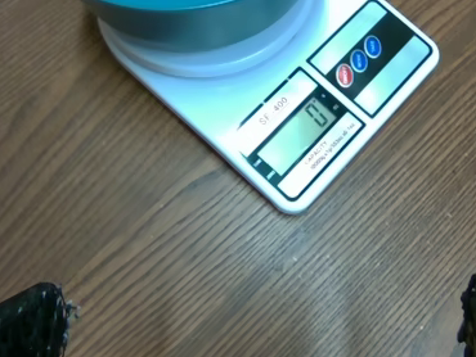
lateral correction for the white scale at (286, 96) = right
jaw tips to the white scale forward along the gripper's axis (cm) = 18
